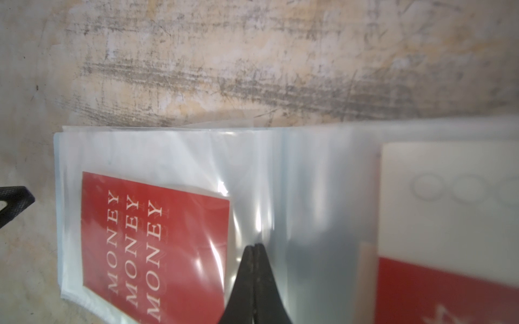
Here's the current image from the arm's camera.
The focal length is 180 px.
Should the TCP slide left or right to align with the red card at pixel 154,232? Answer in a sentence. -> Pretty sure it's left.
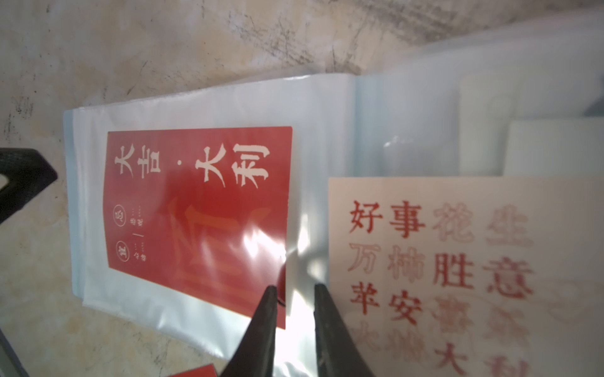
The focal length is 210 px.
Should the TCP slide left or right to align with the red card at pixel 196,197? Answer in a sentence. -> Pretty sure it's left.
